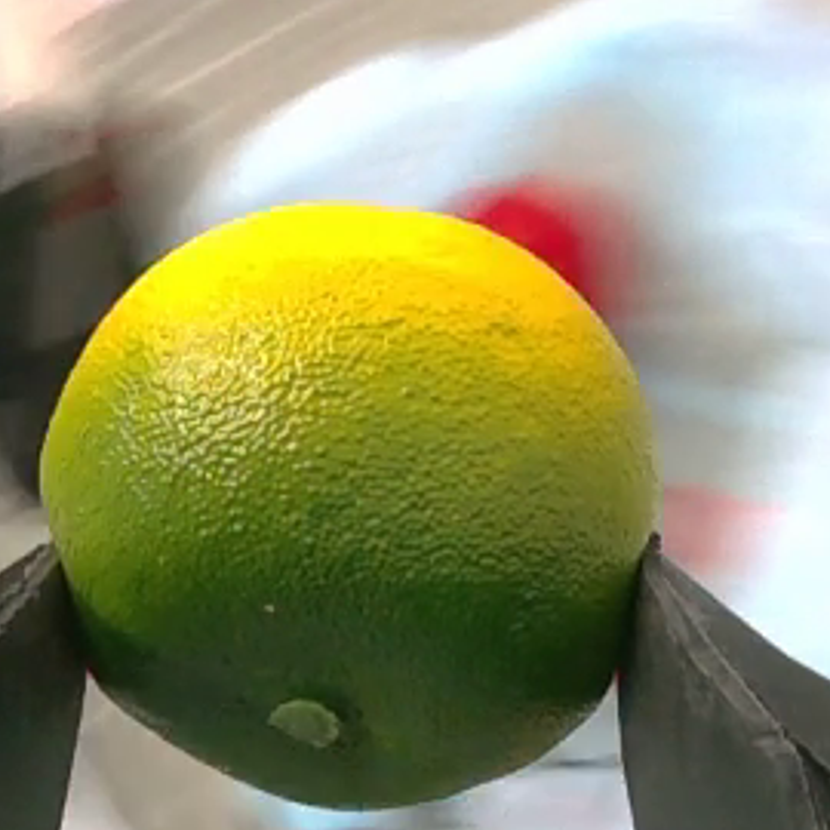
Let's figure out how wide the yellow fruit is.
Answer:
67mm
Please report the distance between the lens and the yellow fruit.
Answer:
119mm
